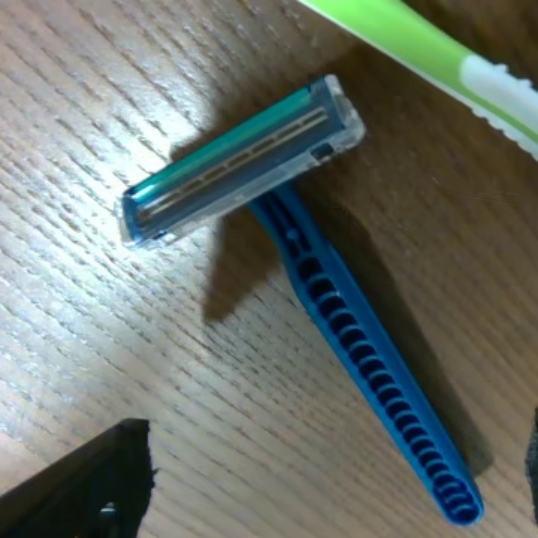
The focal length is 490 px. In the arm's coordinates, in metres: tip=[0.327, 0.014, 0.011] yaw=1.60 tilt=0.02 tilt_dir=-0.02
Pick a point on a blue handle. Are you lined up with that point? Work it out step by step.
Blue handle: pixel (331, 296)
Spot straight below the gripper: (325, 365)
Offset right in the picture ≈ 0.001 m
Offset up in the picture ≈ 0.024 m
Picture right, in the arm's axes = (cos(yaw), sin(yaw)) = (cos(1.60), sin(1.60)) = (-0.029, 1.000)
Picture up, in the arm's axes = (-sin(yaw), cos(yaw)) = (-1.000, -0.029)
Move = offset right × picture right + offset up × picture up = 0.001 × (-0.029, 1.000) + 0.024 × (-1.000, -0.029) = (-0.024, 0.000) m
New position = tip + move = (0.327, 0.014) + (-0.024, 0.000) = (0.303, 0.014) m
Distance to move = √((-0.024)² + 0.000²) = 0.024 m
Lined up (within 0.02 m)? 0.024 ≥ 0.02, so no
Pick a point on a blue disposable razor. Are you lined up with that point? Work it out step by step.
Blue disposable razor: pixel (238, 172)
Spot straight below the gripper: (325, 365)
Offset right in the picture ≈ -0.015 m
Offset up in the picture ≈ 0.051 m
Picture right, in the arm's axes = (cos(yaw), sin(yaw)) = (cos(1.60), sin(1.60)) = (-0.029, 1.000)
Picture up, in the arm's axes = (-sin(yaw), cos(yaw)) = (-1.000, -0.029)
Move = offset right × picture right + offset up × picture up = -0.015 × (-0.029, 1.000) + 0.051 × (-1.000, -0.029) = (-0.051, -0.016) m
New position = tip + move = (0.327, 0.014) + (-0.051, -0.016) = (0.276, -0.002) m
Distance to move = √((-0.051)² + (-0.016)²) = 0.053 m
Lined up (within 0.02 m)? 0.053 ≥ 0.02, so no
